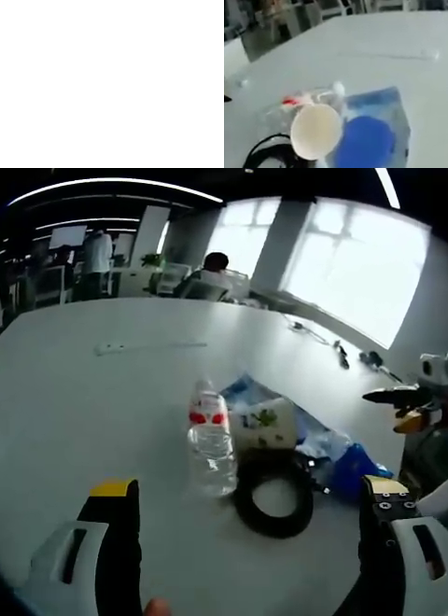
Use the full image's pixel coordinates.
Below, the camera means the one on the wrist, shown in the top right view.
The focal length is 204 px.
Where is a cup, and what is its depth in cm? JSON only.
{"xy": [316, 131], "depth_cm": 26.1}
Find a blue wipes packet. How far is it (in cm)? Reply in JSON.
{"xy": [369, 143], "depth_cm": 27.9}
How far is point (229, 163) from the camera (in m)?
0.312
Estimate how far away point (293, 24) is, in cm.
439.4
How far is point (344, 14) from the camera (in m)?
3.062
